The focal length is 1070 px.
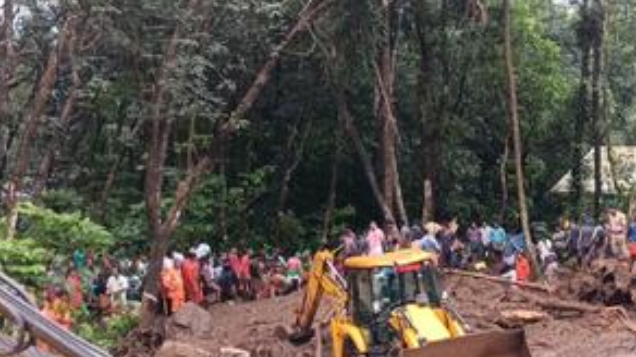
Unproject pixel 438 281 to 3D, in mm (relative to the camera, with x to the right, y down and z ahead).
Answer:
(1648, 1409, 14417)

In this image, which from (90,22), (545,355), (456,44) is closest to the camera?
(545,355)

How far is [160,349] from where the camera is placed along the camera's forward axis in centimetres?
1538

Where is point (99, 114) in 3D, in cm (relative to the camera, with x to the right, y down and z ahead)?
(-578, -169, 2859)

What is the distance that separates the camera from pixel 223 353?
14.5 m

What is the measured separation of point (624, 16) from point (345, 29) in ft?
39.1

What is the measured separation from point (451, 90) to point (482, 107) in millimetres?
1837

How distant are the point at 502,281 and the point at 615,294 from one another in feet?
8.10

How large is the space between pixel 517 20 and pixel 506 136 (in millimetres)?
3428

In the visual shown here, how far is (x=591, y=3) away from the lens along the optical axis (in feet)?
106

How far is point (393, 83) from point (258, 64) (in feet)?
13.6

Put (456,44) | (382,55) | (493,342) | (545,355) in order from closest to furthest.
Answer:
1. (493,342)
2. (545,355)
3. (382,55)
4. (456,44)

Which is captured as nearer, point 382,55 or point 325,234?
point 382,55

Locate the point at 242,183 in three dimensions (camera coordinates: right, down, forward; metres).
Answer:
(-2.05, 0.16, 29.32)

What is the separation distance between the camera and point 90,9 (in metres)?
18.1

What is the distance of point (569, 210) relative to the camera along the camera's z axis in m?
33.5

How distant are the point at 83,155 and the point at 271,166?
5248 millimetres

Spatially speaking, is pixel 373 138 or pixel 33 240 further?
pixel 373 138

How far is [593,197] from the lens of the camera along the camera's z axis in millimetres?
33520

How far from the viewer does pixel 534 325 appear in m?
17.2

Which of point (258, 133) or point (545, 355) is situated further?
point (258, 133)

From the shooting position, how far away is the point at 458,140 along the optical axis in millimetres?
31029

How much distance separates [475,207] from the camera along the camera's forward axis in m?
32.1
